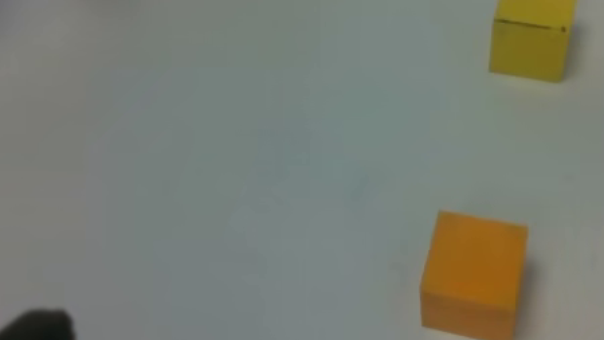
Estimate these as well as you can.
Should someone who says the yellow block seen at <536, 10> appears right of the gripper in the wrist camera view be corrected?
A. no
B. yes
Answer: A
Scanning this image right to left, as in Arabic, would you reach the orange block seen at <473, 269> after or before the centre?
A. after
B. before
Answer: B
